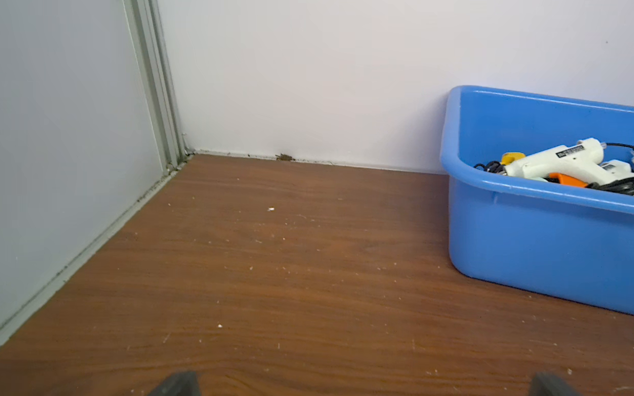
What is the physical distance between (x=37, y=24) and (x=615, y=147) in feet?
2.376

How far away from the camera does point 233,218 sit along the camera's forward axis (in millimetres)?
445

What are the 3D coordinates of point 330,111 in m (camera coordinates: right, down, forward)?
(0.024, -0.133, 0.565)

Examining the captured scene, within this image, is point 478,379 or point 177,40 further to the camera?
point 177,40

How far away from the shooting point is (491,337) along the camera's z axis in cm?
29.4

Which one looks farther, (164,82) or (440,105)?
(164,82)

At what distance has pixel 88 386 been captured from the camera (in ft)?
0.913

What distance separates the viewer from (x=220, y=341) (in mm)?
304

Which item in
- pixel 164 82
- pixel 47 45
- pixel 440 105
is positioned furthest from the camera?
pixel 164 82

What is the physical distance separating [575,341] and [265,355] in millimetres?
270

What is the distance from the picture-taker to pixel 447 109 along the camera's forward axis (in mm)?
403

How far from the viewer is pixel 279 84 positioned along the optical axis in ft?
1.841

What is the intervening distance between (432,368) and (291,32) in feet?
1.489

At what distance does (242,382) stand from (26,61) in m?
0.362

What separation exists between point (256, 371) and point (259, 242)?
14.7 centimetres

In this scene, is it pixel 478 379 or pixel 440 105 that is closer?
pixel 478 379

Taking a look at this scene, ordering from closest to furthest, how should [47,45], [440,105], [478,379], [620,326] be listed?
[478,379] → [620,326] → [47,45] → [440,105]

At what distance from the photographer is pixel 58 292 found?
0.355 meters

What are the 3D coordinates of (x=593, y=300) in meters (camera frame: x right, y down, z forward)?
(0.266, 0.092, 0.307)

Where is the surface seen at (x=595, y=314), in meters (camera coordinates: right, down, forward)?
(0.271, 0.105, 0.309)

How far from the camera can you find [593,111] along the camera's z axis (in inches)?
17.44

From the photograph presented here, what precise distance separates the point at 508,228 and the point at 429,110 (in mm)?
283

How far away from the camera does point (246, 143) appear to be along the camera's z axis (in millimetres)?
624
